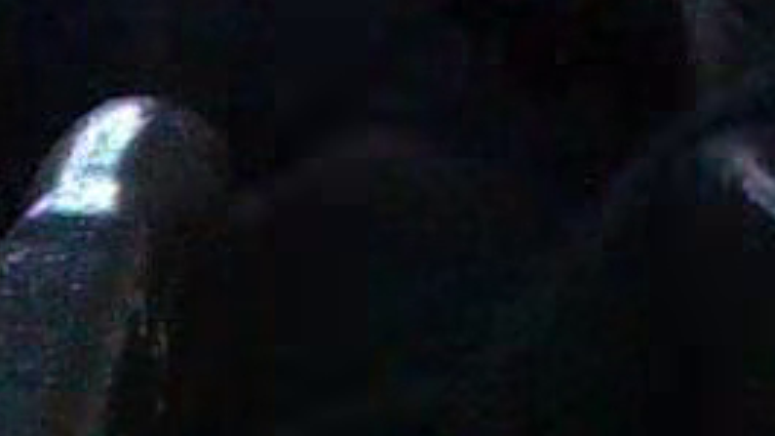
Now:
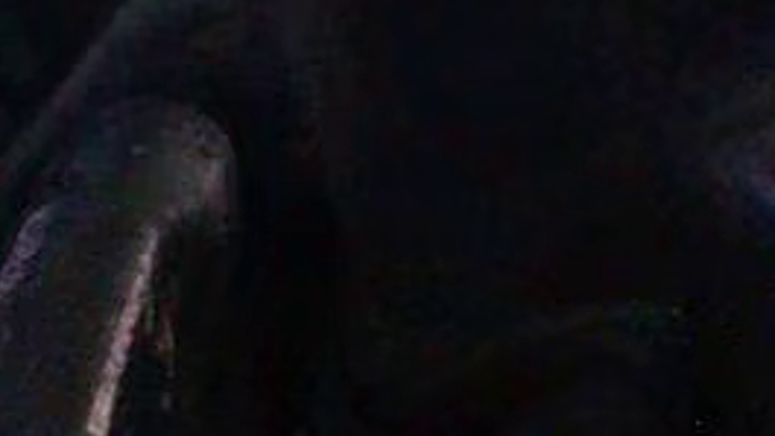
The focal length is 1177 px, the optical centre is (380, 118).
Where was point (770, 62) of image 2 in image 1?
out of view
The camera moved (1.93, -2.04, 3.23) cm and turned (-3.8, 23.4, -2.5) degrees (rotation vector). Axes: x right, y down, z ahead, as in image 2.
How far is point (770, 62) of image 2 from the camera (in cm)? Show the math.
In image 1: out of view, so can't triangulate
Depth: about 12.0 cm
